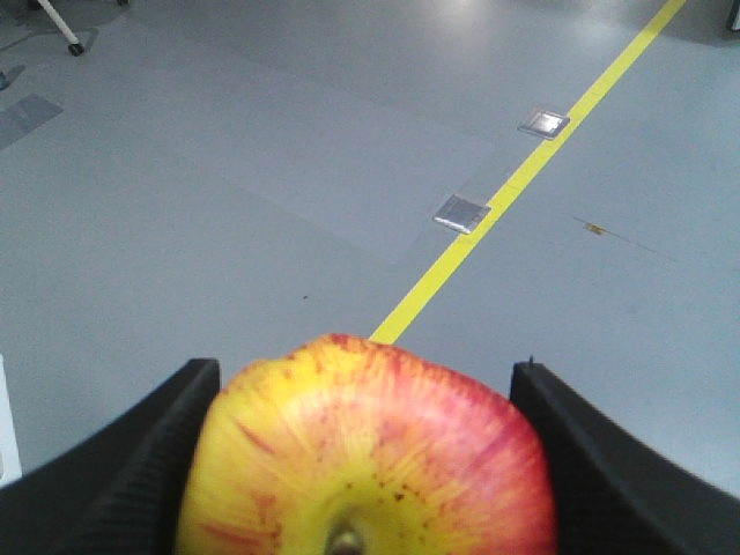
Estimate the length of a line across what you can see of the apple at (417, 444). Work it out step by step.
Actual size ≈ 5.1 cm
Endpoints: (198, 444), (540, 444)
Size in the image = 540 − 198 = 342 px
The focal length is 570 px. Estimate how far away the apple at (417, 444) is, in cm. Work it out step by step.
Depth = focal length × actual size ÷ size in the image = 570 × 5.1 ÷ 342 = 8.5 cm
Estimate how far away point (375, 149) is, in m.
1.783
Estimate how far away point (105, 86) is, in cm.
229.2
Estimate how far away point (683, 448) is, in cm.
106.5
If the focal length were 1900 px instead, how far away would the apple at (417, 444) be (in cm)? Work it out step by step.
Depth = focal length × actual size ÷ size in the image = 1900 × 5.1 ÷ 342 = 28.3 cm
